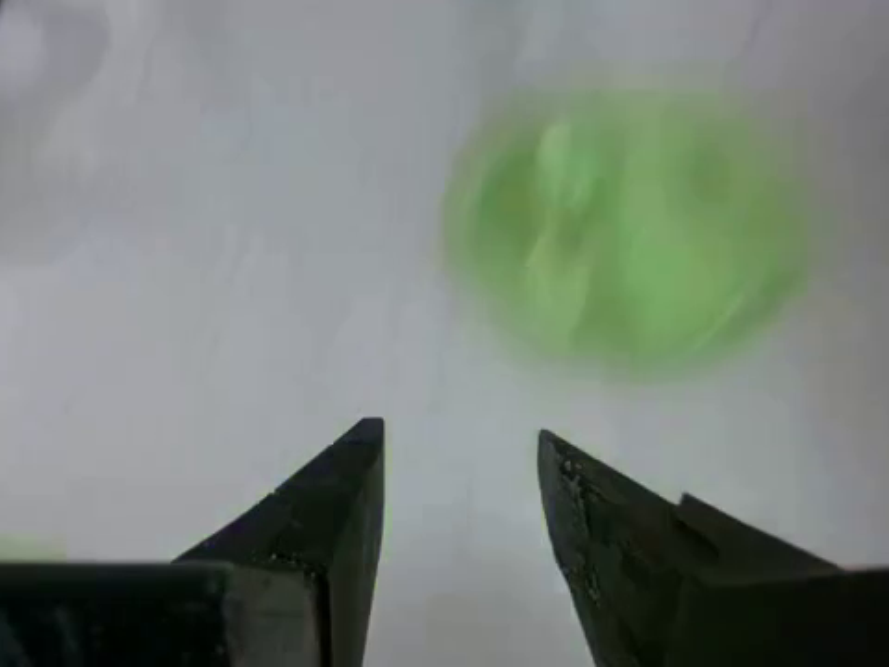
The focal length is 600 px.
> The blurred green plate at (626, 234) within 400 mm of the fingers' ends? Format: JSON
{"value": true}
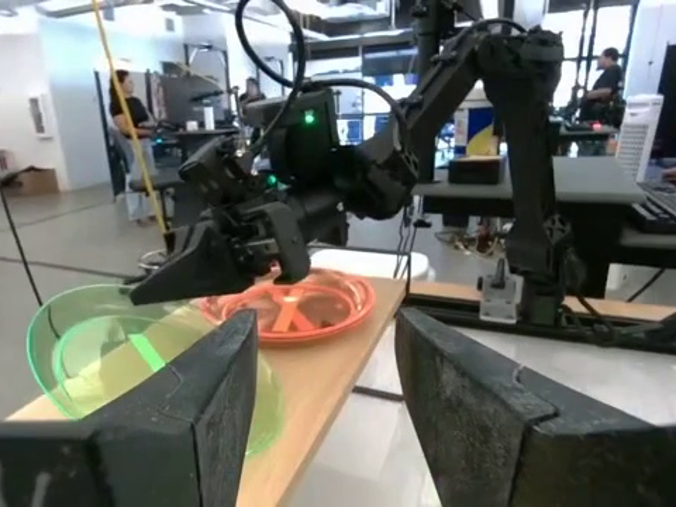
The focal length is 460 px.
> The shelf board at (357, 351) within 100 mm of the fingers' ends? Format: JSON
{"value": false}
